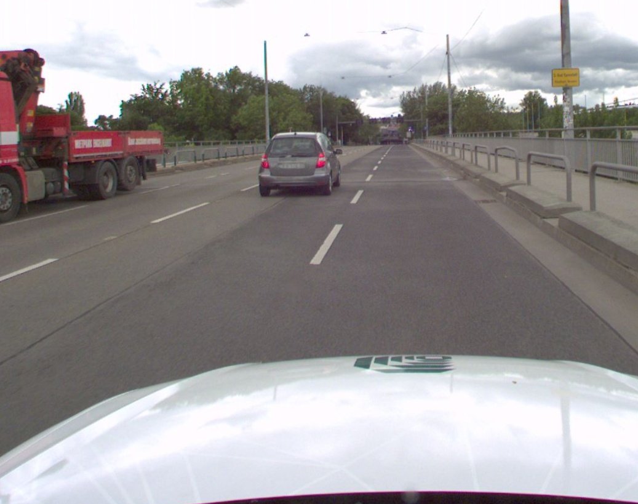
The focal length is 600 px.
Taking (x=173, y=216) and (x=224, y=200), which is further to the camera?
(x=224, y=200)

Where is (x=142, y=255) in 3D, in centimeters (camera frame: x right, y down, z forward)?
(-213, 0, 791)

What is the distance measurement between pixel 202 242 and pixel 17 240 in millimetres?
2999

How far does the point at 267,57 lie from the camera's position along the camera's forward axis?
62.8 meters

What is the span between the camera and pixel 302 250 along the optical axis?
7.91m

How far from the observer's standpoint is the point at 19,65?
13.0 m

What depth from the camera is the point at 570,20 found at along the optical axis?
58.1ft

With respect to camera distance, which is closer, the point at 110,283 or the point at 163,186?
the point at 110,283

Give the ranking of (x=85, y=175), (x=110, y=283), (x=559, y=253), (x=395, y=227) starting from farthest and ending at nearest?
(x=85, y=175) > (x=395, y=227) > (x=559, y=253) > (x=110, y=283)

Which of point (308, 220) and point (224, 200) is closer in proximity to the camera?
point (308, 220)

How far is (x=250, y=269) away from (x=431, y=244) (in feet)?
7.96

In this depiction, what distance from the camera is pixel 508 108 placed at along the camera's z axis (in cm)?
6107

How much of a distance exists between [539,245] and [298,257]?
3064 millimetres

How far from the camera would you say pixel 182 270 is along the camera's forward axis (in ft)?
22.9

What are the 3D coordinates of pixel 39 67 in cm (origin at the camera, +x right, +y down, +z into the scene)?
(-625, -416, 1387)

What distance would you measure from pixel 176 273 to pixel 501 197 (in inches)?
318

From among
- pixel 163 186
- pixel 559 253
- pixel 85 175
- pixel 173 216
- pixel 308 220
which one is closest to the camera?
pixel 559 253

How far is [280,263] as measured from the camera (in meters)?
7.11

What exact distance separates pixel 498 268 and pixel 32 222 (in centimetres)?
901

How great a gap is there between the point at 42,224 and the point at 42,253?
375 centimetres

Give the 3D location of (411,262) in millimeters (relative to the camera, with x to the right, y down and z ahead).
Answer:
(1111, 113, 7052)

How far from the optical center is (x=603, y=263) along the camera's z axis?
20.3ft

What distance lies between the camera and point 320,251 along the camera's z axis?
7.75 m
